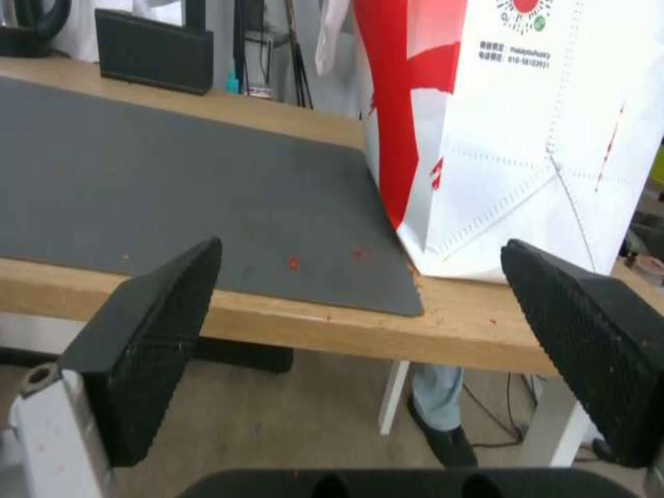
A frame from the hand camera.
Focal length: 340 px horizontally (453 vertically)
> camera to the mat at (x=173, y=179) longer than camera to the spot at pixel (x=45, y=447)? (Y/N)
Y
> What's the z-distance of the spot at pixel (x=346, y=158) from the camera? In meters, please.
Around 0.572 meters
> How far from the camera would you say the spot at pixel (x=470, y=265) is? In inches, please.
Around 12.4 inches
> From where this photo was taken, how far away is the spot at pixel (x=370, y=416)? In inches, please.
Around 51.0 inches
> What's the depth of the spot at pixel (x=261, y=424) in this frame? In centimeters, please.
Around 116.3 centimeters
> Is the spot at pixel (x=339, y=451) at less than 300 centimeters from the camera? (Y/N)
Y
